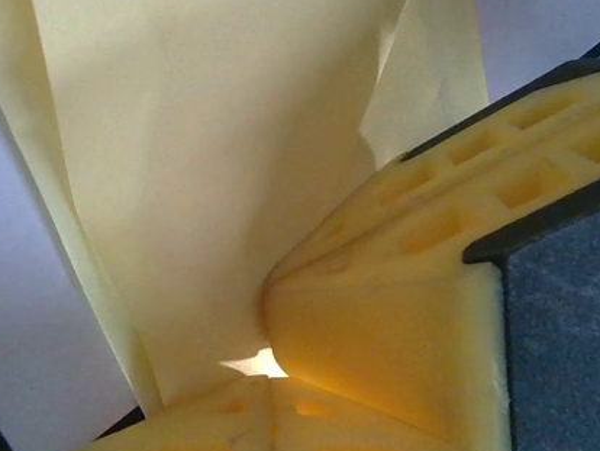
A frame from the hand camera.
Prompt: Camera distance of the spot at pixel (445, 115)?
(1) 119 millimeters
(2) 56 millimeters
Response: (1)

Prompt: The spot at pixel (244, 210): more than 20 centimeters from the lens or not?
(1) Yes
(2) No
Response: (2)

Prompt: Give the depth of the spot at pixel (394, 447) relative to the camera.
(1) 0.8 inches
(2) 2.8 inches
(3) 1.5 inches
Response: (2)

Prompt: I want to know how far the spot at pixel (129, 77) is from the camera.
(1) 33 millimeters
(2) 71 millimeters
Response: (2)

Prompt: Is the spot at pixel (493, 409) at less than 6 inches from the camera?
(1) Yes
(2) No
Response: (1)

